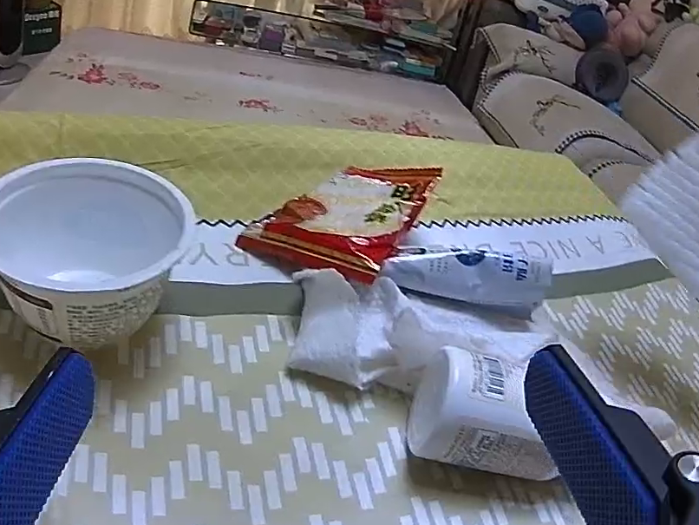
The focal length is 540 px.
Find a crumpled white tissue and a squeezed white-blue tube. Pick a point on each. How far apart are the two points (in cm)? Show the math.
Crumpled white tissue: at (361, 324), depth ≈ 21.8 cm
Squeezed white-blue tube: at (469, 274), depth ≈ 26.3 cm
Offset across the image ≈ 6.3 cm
Depth offset = 26.3 - 21.8 = 4.5 cm
Total distance = √(offset across the image² + depth offset²) = √(6.3² + 4.5²) = 7.7 cm
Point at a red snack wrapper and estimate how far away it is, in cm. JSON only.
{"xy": [352, 213], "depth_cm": 28.7}
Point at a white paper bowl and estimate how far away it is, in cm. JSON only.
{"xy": [88, 235], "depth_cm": 23.0}
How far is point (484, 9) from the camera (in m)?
2.211
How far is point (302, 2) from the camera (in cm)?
258.7
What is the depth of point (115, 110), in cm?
153.2
